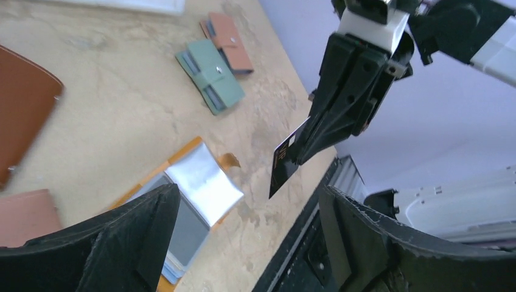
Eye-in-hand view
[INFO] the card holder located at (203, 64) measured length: 0.11 meters.
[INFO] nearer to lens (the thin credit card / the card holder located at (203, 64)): The thin credit card.
